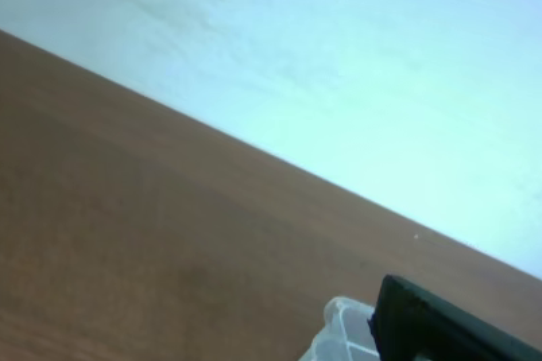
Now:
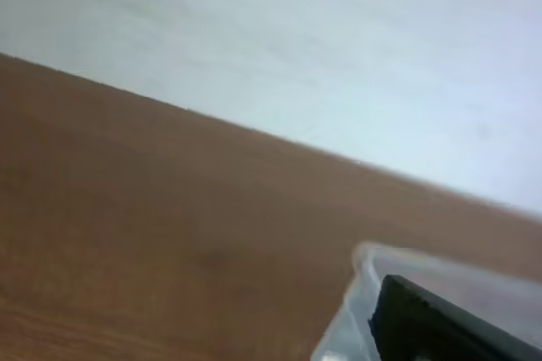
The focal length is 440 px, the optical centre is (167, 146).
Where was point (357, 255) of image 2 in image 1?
[329, 308]
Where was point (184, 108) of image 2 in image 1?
[187, 115]
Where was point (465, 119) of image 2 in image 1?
[461, 166]
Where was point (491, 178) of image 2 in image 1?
[477, 226]
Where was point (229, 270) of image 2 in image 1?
[208, 293]
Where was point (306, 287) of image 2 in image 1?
[280, 319]
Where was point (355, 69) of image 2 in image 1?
[361, 102]
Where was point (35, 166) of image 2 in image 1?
[33, 162]
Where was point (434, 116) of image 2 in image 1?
[432, 159]
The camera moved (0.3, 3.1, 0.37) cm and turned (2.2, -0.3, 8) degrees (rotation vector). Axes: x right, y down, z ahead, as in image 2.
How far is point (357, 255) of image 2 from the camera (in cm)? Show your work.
In image 1: (329, 308)
Lens distortion: small
Corrected for the turn = (329, 308) rotated by (-2.2, 0.3, -8) degrees = (356, 303)
Shift in y = 303 − 255 = 48 px
Pixels from centre = 303 − 146 = 157 px
Depth = (focal length × move down − pixels from centre × move ahead) ÷ shift = (440 × 3.1 − 157 × 0.37) ÷ 48 = (1364 − 58.09) ÷ 48 = 1305.91 ÷ 48 = 27.2 cm
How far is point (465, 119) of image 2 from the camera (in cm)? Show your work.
In image 1: (461, 166)
Lens distortion: small
Corrected for the turn = (461, 166) rotated by (-2.2, 0.3, -8) degrees = (466, 142)
Shift in y = 142 − 119 = 23 px
Pixels from centre = 142 − 146 = -4 px
Depth = (focal length × move down − pixels from centre × move ahead) ÷ shift = (440 × 3.1 − (-4) × 0.37) ÷ 23 = (1364 − (-1.48)) ÷ 23 = 1365.48 ÷ 23 = 59.4 cm
